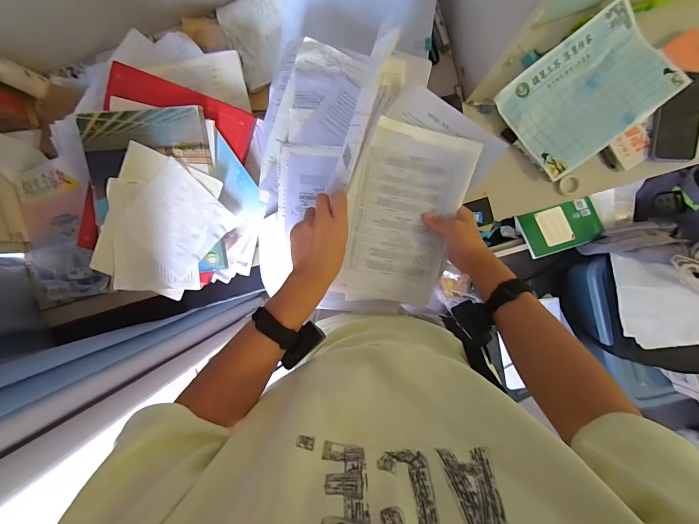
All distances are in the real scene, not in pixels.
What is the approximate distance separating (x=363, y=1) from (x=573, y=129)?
1.497 ft

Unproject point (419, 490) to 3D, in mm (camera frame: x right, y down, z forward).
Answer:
(56, 182, 263)

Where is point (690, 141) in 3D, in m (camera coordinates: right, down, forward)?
(0.638, -0.225, 0.619)

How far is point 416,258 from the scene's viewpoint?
0.580m

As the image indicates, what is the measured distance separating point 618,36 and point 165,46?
842 millimetres

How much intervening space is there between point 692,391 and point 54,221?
5.953ft

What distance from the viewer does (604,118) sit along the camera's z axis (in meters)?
0.620

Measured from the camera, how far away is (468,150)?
0.538 metres

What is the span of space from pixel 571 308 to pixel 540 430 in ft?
3.913

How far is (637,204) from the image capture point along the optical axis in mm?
1073

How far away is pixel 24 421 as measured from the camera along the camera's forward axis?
43.5 cm

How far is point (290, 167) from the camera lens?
22.60 inches

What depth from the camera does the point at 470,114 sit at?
0.663 meters

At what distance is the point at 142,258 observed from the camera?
638 mm

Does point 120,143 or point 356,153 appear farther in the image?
point 120,143

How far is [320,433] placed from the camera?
29.8 centimetres

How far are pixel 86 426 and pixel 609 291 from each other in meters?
1.346

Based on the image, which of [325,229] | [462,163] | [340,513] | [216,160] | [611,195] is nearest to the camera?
[340,513]

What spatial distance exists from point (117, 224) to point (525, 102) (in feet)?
2.663

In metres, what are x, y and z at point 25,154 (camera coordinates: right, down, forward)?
(-0.719, -0.240, 0.733)

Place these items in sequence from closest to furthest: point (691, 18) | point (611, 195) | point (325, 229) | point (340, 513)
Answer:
point (340, 513), point (325, 229), point (691, 18), point (611, 195)

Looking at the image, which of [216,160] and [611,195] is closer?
[216,160]
